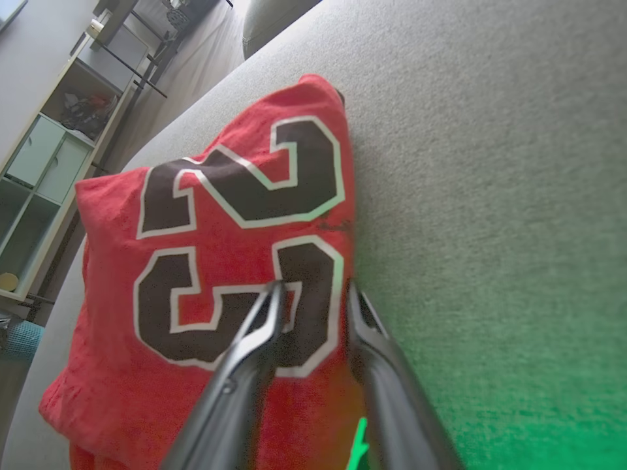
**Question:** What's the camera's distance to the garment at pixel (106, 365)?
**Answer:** ~4.9 inches

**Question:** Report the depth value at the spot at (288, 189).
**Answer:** ~4.4 inches

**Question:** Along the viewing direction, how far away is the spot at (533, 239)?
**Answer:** ~3.3 inches

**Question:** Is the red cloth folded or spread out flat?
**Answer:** The red cloth is folded into a compact bundle.

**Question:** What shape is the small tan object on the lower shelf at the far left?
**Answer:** Round

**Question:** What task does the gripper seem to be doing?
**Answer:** It seems to be handling or reaching for a red shirt on a grey padded surface.

